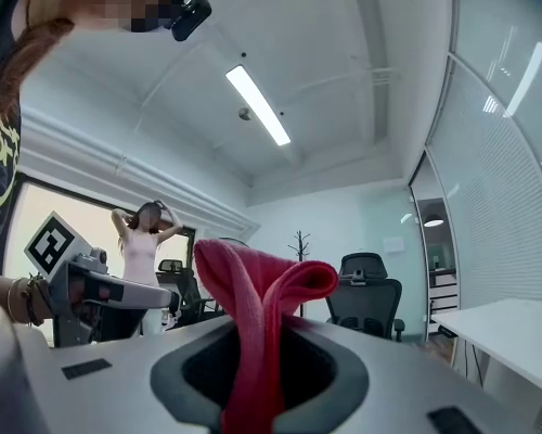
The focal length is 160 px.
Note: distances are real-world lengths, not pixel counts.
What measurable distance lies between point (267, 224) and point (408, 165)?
2642mm

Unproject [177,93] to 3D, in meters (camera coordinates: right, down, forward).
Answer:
(-1.312, -1.810, 1.895)

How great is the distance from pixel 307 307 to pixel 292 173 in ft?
8.620

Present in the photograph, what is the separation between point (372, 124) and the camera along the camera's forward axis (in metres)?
2.376

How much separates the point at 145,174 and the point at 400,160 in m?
3.602

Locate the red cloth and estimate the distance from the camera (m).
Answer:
(256, 319), 0.074 m

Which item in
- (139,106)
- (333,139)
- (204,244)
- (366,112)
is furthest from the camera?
(333,139)

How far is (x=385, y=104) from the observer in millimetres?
2127

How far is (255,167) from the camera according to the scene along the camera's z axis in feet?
11.847

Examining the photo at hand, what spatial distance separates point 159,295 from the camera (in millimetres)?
156

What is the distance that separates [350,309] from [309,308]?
1.630 m

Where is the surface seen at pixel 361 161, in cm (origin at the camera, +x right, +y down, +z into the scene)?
(166.2, -105.6, 278.8)

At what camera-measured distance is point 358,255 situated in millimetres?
1051

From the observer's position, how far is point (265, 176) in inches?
149.78

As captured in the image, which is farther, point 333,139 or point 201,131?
point 333,139

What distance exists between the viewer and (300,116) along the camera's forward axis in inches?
99.93

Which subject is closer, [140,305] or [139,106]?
[140,305]

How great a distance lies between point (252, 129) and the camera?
8.794ft
